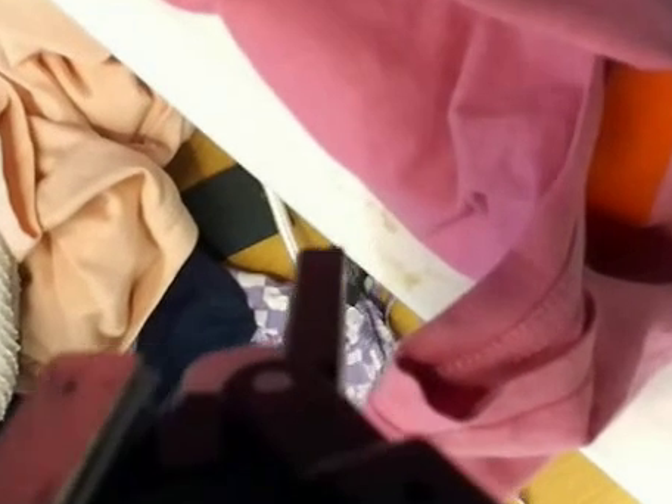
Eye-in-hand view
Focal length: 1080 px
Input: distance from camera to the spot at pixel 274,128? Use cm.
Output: about 32.3 centimeters
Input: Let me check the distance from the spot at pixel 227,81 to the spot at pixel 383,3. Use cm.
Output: about 6.9 centimeters
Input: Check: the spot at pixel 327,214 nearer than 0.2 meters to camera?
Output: nope
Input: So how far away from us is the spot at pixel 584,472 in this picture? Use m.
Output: about 0.490 meters
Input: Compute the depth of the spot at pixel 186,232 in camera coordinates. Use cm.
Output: about 49.1 centimeters
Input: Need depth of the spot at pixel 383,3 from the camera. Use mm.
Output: about 271 millimeters
